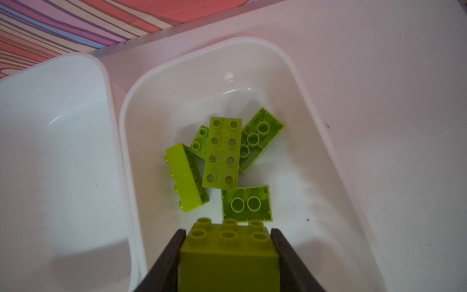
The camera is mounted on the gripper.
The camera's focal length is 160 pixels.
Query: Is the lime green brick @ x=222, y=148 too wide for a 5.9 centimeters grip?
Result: No
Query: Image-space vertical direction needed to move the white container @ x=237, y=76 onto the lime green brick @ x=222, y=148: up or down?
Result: Down
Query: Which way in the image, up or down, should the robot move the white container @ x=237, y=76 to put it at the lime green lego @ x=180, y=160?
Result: Down
